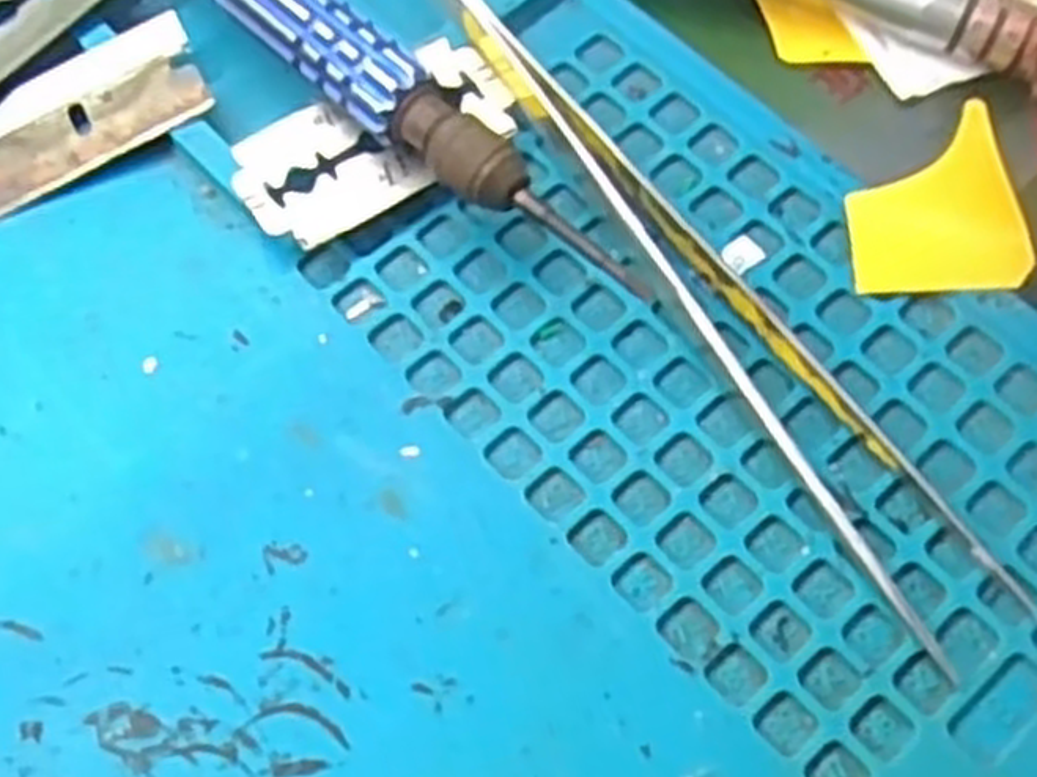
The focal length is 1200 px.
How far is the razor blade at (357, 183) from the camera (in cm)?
17.8
